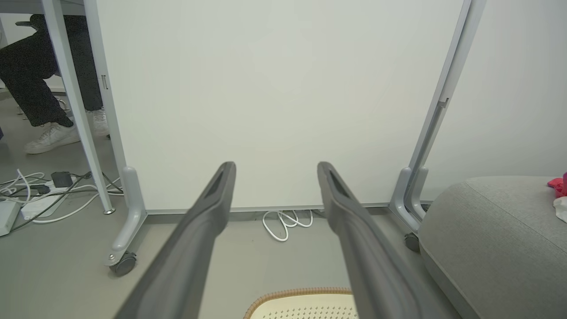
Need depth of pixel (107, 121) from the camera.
~582 mm.
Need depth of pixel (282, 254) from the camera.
~694 mm.
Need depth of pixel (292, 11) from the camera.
~537 mm.
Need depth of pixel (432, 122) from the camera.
~739 mm.
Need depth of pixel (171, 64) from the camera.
~548 mm.
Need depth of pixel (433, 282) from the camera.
~637 mm.
